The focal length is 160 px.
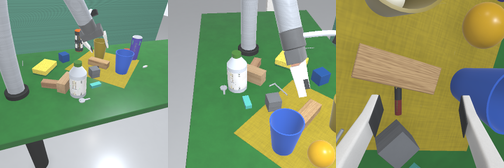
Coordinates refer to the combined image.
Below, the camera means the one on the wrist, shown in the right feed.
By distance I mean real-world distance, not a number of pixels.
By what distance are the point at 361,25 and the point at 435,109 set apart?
0.169 m

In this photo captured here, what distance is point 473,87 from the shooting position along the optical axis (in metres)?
0.209

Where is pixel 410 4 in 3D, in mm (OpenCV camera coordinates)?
(-11, -95, 193)

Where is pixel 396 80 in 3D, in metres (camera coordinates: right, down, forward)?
(-0.029, -0.004, 0.209)

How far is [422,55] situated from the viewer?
0.249 metres

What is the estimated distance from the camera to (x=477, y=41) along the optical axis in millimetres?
224

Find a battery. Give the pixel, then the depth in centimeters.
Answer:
[398,101], 24.0 centimeters

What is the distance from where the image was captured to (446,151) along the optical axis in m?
0.308

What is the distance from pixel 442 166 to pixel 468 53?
220 millimetres

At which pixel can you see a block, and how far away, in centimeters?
(394, 70), 20.6 centimeters

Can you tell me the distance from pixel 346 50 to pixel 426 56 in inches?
4.35

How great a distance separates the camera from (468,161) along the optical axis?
0.334m

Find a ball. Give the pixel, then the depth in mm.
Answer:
(485, 25), 207 mm

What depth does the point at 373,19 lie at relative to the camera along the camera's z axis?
215mm

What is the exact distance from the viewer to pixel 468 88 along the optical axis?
218 millimetres

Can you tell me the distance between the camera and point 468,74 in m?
0.237
